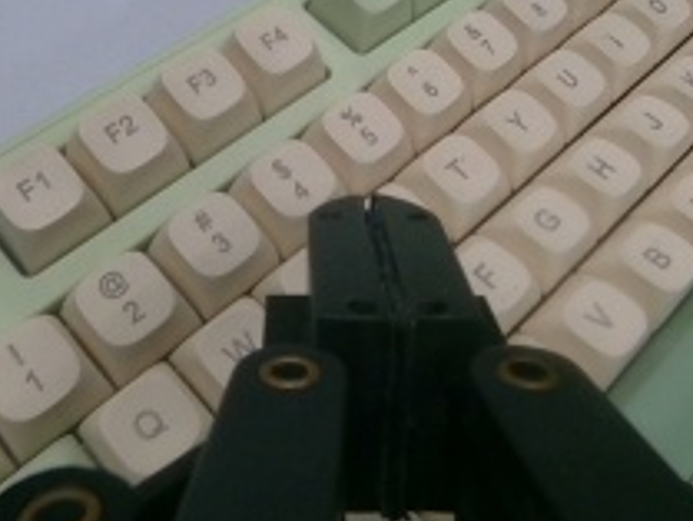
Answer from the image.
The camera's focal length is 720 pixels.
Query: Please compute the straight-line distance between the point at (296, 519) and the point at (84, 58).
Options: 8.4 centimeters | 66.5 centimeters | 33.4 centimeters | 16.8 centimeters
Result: 16.8 centimeters
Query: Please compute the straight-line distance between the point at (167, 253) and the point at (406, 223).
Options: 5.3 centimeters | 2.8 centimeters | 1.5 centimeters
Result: 5.3 centimeters
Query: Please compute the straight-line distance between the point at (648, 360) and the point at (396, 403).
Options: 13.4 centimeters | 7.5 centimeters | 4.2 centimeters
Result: 7.5 centimeters
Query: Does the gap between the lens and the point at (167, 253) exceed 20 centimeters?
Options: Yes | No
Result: No
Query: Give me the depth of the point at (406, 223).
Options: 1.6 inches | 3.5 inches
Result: 3.5 inches
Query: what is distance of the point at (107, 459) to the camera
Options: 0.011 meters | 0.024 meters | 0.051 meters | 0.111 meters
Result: 0.111 meters
